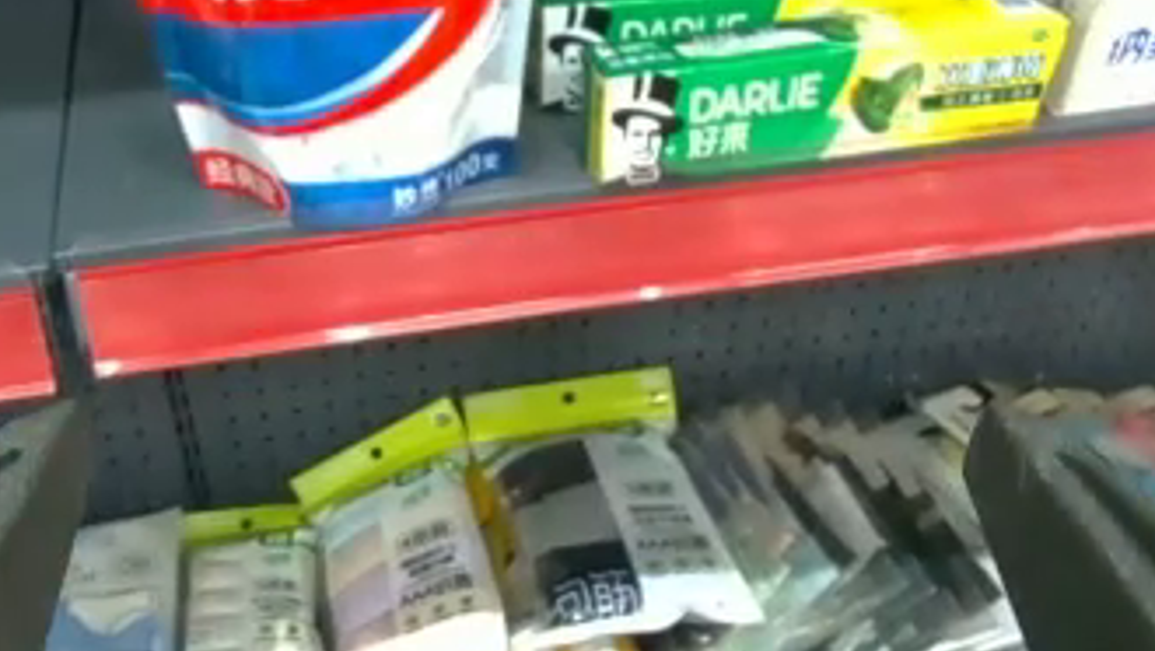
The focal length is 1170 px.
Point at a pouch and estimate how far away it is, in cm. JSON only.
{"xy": [334, 12], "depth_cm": 38.2}
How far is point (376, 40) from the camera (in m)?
0.39
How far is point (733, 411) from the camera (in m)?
0.93
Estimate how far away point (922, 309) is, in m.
0.95
